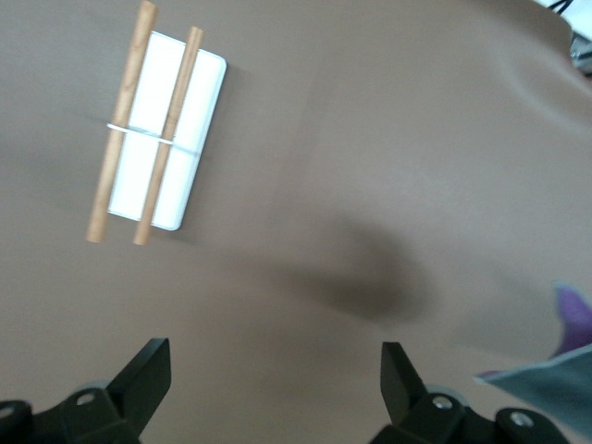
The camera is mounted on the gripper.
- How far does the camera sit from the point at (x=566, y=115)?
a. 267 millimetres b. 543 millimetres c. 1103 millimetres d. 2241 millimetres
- b
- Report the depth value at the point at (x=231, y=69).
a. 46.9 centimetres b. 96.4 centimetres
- a
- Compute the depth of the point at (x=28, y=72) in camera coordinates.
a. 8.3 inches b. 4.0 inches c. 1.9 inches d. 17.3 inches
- d
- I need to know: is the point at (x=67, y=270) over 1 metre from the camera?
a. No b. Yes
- a
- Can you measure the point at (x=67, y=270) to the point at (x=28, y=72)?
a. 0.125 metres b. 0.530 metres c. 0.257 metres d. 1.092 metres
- c
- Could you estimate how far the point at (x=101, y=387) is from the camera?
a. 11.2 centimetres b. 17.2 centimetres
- a
